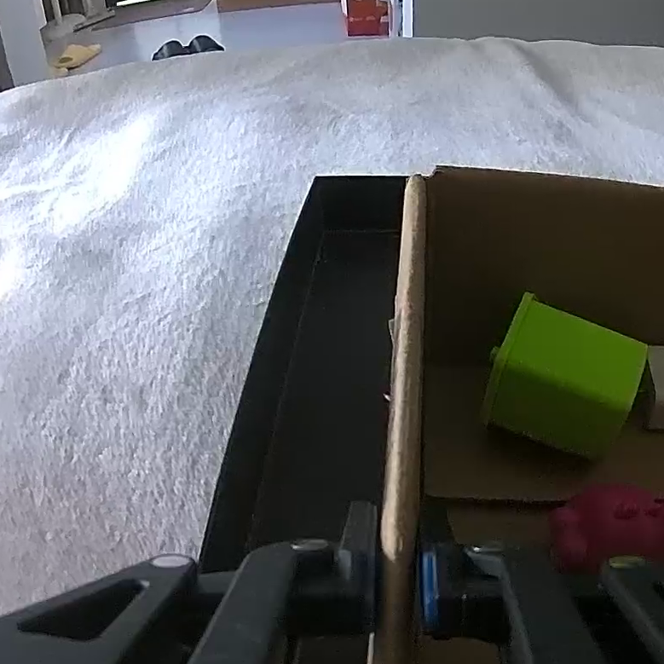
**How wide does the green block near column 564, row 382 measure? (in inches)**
1.8

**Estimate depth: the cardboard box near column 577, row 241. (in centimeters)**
20.6

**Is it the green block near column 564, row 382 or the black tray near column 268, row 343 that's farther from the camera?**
black tray

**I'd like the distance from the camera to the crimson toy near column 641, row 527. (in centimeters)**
16.6

